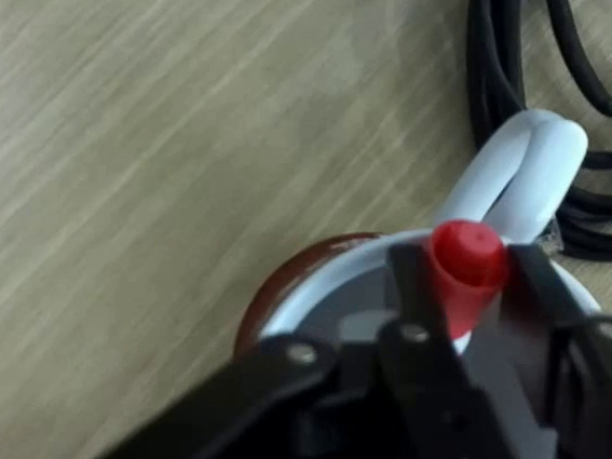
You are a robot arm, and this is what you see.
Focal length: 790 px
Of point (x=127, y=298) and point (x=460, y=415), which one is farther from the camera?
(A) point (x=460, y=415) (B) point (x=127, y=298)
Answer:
(B) point (x=127, y=298)
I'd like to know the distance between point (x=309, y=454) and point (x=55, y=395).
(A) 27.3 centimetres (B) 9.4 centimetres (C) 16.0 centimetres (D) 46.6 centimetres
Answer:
(C) 16.0 centimetres
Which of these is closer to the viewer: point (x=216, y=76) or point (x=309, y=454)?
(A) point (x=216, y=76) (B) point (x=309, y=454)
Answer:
(B) point (x=309, y=454)
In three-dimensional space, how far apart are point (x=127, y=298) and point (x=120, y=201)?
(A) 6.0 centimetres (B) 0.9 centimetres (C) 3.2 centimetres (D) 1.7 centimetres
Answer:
(C) 3.2 centimetres
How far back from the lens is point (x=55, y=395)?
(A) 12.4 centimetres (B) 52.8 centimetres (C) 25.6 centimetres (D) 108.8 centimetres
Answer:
(C) 25.6 centimetres
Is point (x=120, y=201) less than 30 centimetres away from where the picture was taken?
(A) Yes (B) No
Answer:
(A) Yes
